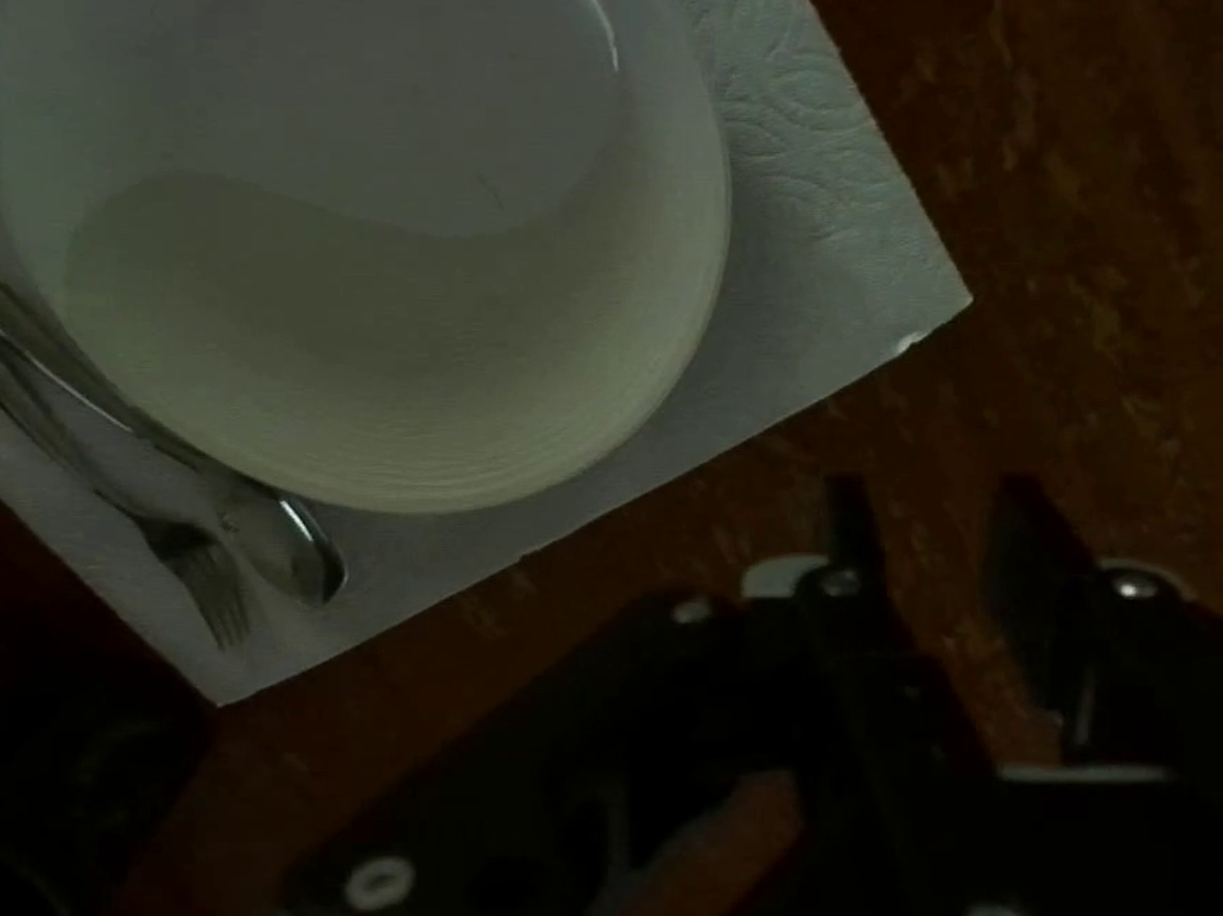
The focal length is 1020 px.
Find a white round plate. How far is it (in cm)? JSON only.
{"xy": [356, 141], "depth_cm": 31.9}
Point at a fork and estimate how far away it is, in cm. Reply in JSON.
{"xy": [188, 550], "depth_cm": 38.7}
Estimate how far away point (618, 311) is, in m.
0.33
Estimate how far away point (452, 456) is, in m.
0.35
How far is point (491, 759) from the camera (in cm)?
9.5
